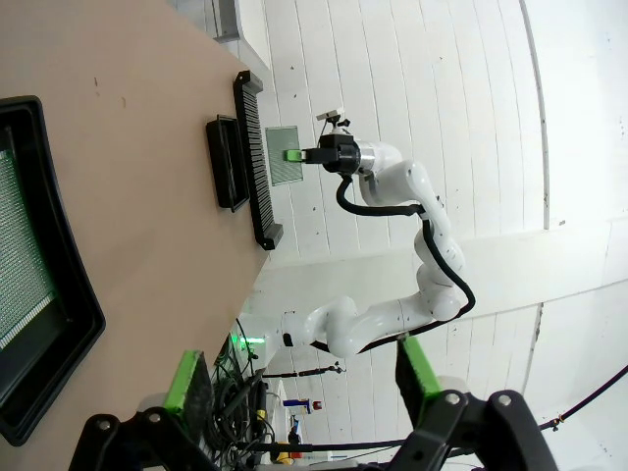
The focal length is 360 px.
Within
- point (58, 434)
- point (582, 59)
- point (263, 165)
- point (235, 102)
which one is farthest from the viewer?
point (582, 59)

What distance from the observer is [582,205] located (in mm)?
1996

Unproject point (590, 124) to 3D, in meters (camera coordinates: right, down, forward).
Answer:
(1.974, -0.822, 1.869)

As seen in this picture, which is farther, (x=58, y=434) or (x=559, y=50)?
(x=559, y=50)

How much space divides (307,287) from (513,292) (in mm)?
1397

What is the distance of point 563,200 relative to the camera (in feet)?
6.55

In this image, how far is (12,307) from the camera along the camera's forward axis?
17.8 cm

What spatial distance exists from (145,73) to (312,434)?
2895 millimetres

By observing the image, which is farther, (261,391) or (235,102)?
(261,391)

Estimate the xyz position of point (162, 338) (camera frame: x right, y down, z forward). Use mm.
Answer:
(-183, 120, 394)

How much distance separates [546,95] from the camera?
186.7 centimetres

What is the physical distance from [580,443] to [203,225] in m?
3.62

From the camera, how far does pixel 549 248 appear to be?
205.2 cm

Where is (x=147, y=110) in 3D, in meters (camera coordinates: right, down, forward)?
(-0.214, -0.168, 0.405)

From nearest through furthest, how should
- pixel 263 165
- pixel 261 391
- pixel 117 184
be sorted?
pixel 117 184
pixel 263 165
pixel 261 391

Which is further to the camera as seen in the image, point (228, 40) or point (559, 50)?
point (559, 50)

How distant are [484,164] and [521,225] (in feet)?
1.59

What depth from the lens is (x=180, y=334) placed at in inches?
17.37

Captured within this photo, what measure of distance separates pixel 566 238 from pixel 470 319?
2.974 feet

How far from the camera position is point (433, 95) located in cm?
195.5

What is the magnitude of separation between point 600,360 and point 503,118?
2365mm

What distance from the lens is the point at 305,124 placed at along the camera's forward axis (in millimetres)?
2038

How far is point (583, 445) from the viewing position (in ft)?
7.05
